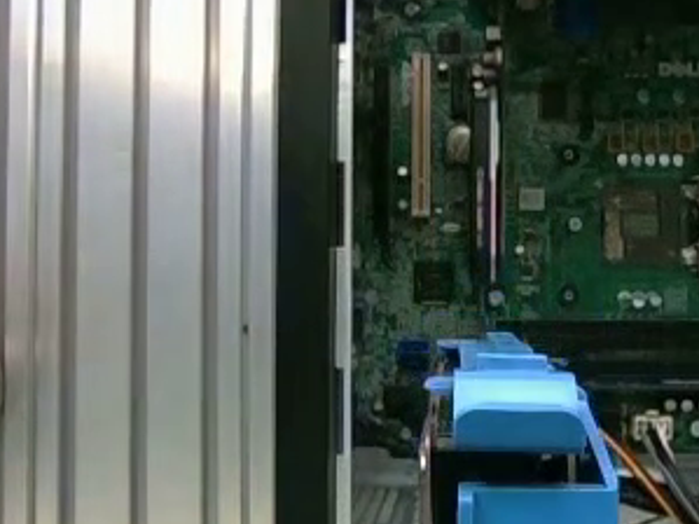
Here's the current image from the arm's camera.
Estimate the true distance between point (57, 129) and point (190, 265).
approx 10.8 cm
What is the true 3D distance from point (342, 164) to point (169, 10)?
Best guess: 23.8 cm.
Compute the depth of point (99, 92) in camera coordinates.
Looks like 53.7 cm.
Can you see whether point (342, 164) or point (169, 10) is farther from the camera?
Farther: point (169, 10)
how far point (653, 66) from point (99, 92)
It's about 30.7 cm.
